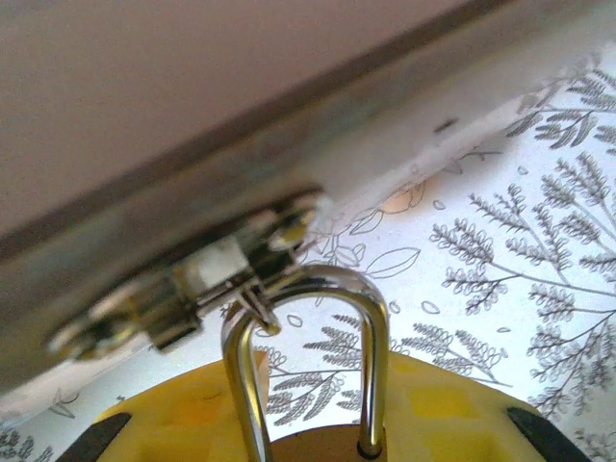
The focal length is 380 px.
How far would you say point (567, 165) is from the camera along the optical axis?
5.74 inches

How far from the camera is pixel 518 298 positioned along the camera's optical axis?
0.137m

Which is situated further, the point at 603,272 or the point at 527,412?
the point at 603,272

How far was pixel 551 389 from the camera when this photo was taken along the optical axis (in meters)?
0.135

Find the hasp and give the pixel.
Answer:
[207, 289]

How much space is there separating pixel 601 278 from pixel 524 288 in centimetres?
3.3

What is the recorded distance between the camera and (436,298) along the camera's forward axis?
0.434ft

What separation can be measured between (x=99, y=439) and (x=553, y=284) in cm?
14.9

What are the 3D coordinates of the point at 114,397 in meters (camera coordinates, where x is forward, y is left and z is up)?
(0.114, 0.061, -0.051)

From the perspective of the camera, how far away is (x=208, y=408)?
70 millimetres

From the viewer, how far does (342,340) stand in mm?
126

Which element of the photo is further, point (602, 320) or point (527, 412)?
point (602, 320)

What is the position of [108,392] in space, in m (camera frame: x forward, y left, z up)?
(0.114, 0.062, -0.049)

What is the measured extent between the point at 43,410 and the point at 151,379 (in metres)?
0.031

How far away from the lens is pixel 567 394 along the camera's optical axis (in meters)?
0.136

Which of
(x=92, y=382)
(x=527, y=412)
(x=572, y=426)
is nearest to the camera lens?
(x=527, y=412)

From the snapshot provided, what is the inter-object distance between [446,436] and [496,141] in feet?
0.388

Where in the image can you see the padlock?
[375, 374]

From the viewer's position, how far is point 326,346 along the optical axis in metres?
0.125
